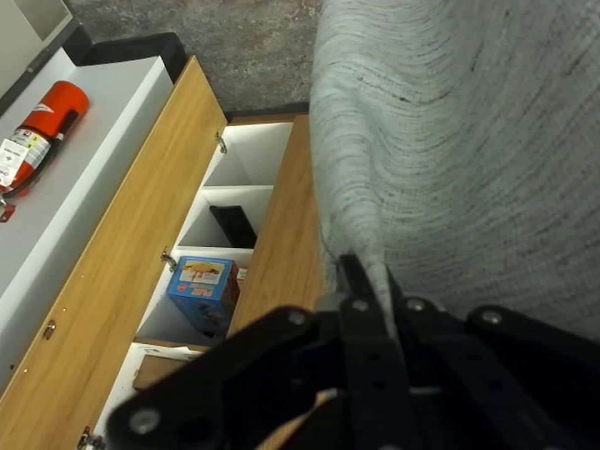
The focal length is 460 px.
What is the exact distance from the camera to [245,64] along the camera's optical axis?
1453mm

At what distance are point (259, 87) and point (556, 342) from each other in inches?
59.31

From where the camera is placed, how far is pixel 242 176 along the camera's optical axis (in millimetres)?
1747

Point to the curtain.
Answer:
[472, 163]

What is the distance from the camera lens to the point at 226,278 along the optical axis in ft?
4.539

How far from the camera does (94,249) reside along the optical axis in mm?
1096

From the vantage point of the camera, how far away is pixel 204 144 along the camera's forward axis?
1516 millimetres

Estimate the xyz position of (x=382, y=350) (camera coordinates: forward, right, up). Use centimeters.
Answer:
(10.0, 1.8, -2.7)

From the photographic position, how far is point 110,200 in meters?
1.154

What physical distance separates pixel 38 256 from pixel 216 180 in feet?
2.335

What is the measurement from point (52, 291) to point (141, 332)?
1.029 feet

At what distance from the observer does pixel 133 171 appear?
3.980ft

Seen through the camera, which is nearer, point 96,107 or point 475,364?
point 475,364

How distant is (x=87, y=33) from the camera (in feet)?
4.816

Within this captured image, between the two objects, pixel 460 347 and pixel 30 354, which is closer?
pixel 460 347

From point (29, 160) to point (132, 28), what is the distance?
1.887 feet

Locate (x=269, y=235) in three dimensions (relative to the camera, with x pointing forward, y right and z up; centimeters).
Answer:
(114.2, -7.7, -2.6)

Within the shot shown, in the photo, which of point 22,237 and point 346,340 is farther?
point 22,237
